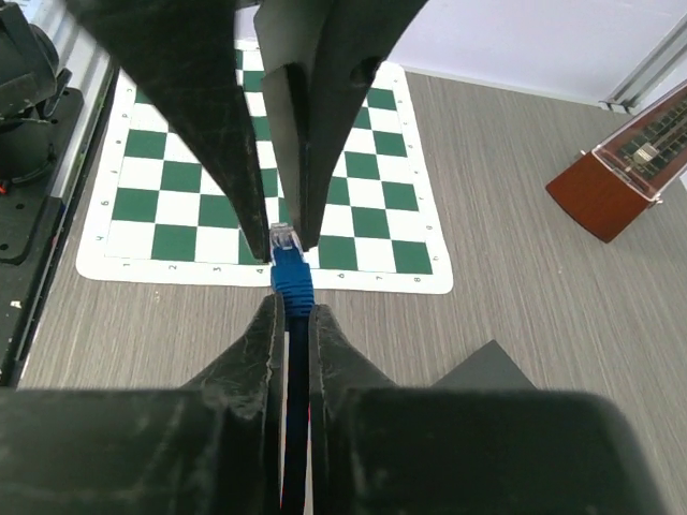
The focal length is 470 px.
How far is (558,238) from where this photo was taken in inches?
20.58

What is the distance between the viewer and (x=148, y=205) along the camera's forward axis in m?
0.408

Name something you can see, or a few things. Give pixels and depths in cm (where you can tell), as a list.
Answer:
- blue cable (291, 281)
- switch (492, 370): 38.8 cm

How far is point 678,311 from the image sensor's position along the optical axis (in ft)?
1.684

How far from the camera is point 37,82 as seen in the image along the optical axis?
30.7cm

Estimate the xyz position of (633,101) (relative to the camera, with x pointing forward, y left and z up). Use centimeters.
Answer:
(72.8, -43.5, 23.5)

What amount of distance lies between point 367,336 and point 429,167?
222 millimetres

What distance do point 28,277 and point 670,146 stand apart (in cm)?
58.4

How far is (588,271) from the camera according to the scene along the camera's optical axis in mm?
510

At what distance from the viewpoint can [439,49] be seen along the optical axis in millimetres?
669

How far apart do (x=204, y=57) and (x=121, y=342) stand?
0.318m

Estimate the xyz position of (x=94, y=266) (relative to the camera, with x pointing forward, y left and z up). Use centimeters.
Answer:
(36.6, 20.5, -0.8)

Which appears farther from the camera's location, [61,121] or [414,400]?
[61,121]

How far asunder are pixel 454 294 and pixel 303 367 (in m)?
0.354

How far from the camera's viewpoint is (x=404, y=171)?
513 mm

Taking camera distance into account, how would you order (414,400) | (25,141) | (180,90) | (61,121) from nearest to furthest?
1. (414,400)
2. (180,90)
3. (25,141)
4. (61,121)

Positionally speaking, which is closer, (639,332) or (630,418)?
(630,418)

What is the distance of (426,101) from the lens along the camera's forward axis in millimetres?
587
